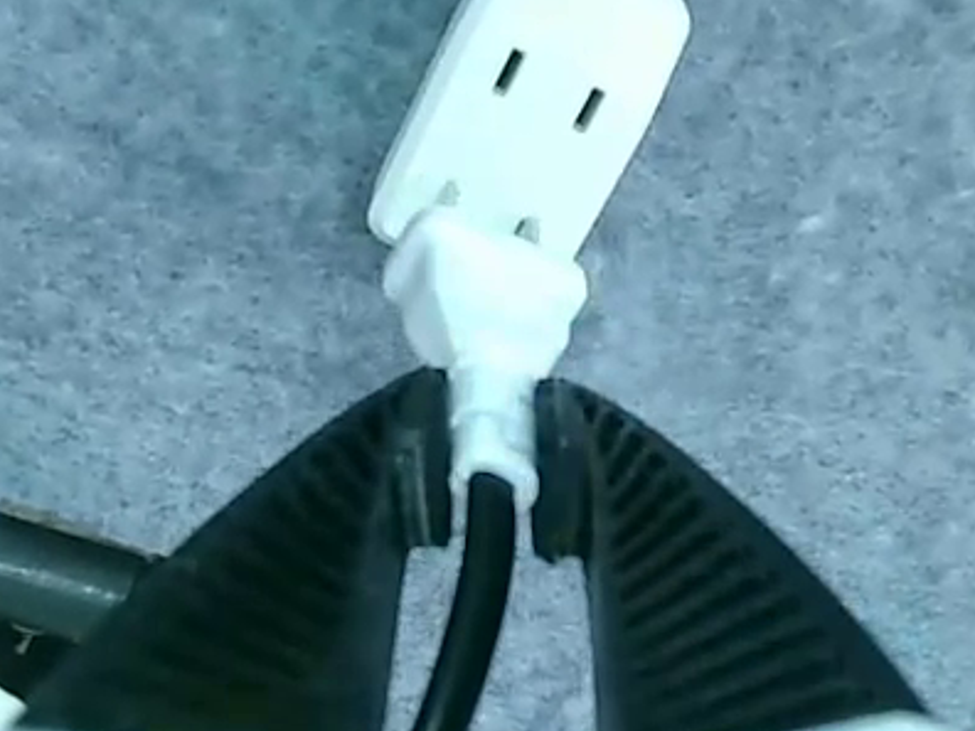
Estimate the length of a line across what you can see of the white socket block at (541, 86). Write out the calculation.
Real size ≈ 3.0 cm
Edge pixels: (441, 39), (644, 134)
Apparent size = √((644 - 441)² + (134 - 39)²) = 224 px
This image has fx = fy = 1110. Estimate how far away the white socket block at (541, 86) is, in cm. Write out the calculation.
Depth = focal length × real size / apparent size = 1110 × 3.0 / 224 = 14.9 cm
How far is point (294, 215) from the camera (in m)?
0.174
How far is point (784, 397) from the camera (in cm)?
19.4
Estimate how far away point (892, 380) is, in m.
0.193
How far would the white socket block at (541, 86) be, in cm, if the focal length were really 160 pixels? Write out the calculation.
Depth = focal length × real size / apparent size = 160 × 3.0 / 224 = 2.1 cm
